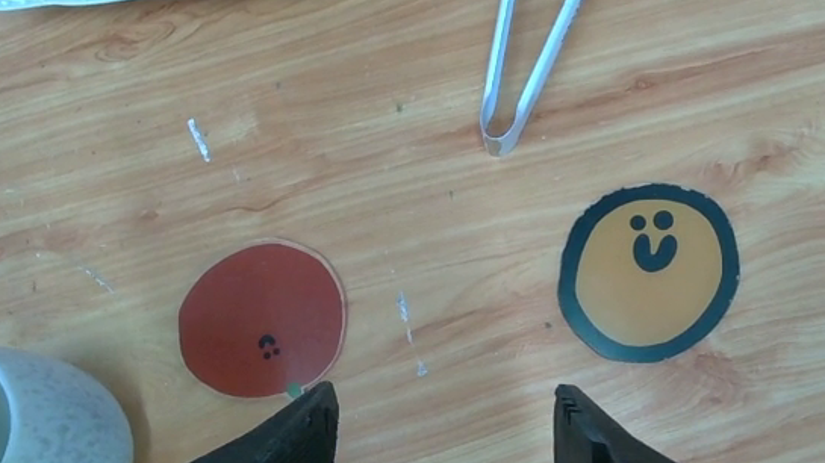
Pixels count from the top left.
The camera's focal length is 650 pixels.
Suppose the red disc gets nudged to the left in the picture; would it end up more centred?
no
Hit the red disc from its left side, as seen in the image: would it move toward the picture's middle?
yes
